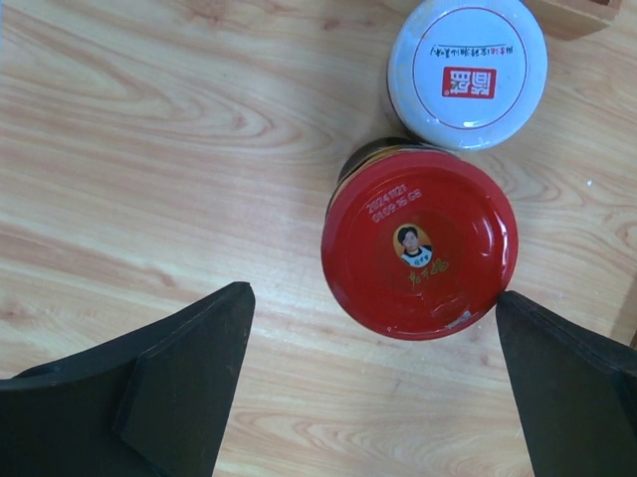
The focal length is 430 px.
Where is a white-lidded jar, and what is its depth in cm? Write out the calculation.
Position in the image: (466, 73)
Opposite edges: (388, 75), (545, 75)
Size in pixels = 545 − 388 = 157 px
True size ≈ 6.1 cm
Depth = focal length × true size ÷ size in pixels = 430 × 6.1 ÷ 157 = 16.7 cm
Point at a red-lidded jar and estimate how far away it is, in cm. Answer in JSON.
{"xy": [420, 244], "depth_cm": 14.5}
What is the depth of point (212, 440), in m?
0.12
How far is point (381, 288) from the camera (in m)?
0.15
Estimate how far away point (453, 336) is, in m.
0.30
